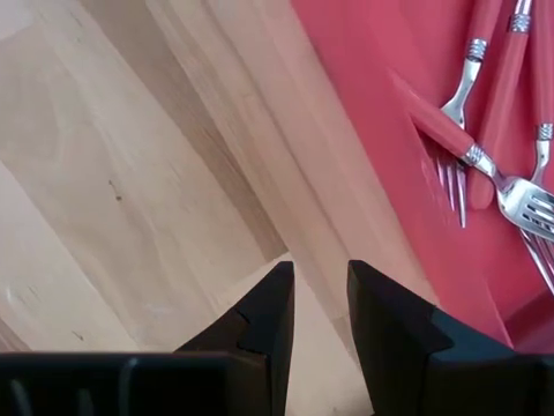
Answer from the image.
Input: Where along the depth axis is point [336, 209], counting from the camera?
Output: Approximately 20.3cm.
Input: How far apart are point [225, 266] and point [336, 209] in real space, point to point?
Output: Approximately 6.6cm.
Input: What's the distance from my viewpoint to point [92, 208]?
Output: Approximately 18.2cm.
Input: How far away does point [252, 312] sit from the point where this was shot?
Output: Approximately 7.3cm.
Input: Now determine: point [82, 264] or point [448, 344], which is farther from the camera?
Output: Point [82, 264].
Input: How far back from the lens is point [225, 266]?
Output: Approximately 19.7cm.
